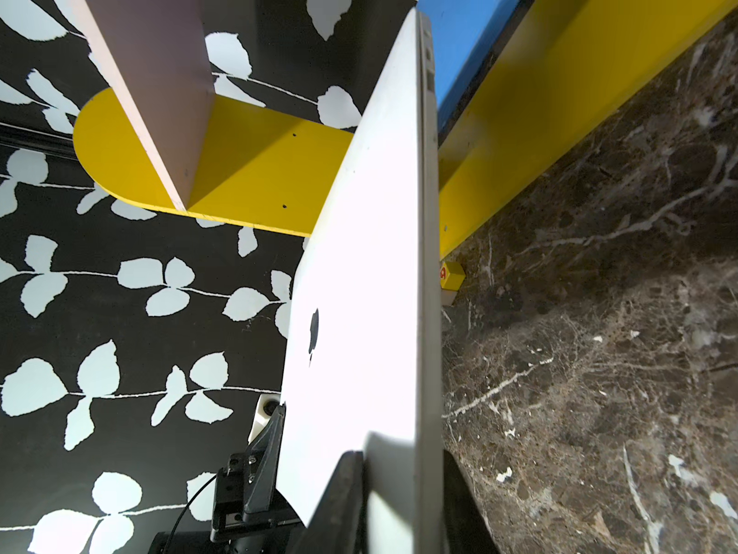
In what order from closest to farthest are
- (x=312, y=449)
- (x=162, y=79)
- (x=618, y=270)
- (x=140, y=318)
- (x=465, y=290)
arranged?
(x=312, y=449), (x=618, y=270), (x=162, y=79), (x=465, y=290), (x=140, y=318)

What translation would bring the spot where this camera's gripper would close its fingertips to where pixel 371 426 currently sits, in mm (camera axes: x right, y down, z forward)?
(-7, -9, 3)

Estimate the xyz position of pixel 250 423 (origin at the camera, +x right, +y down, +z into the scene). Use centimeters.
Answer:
(-27.1, 31.7, 73.6)

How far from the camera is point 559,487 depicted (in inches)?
10.22

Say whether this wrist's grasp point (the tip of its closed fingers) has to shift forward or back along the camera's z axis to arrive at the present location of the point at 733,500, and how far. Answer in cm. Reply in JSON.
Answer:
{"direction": "forward", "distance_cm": 6.1}

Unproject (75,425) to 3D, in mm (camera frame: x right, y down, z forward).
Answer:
(-579, 276, 656)

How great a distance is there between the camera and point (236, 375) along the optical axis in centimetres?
75.9

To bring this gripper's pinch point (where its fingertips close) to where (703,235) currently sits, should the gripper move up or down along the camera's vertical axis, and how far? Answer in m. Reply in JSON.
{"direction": "up", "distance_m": 0.078}

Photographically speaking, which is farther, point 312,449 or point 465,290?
point 465,290

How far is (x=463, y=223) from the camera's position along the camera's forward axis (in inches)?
18.36

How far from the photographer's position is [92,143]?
1.455 ft

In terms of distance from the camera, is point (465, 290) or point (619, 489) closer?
point (619, 489)

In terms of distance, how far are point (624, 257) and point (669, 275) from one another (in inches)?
1.38

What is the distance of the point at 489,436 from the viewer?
358 mm

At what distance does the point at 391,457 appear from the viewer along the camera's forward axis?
0.079 metres

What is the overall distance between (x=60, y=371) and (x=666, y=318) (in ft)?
3.180

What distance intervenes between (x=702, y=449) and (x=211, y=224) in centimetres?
94.2

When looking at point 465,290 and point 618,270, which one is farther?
point 465,290

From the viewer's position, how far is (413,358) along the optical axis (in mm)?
80

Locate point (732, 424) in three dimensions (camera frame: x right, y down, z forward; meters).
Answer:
(0.209, 0.079, 0.160)

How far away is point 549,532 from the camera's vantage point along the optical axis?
10.32 inches

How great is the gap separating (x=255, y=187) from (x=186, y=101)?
0.403ft

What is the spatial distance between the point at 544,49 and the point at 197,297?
809mm

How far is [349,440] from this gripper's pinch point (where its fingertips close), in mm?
25

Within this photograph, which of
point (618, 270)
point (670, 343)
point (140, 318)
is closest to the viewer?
point (670, 343)

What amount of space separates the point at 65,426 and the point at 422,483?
873 mm

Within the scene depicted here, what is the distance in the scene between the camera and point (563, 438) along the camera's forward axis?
0.262m
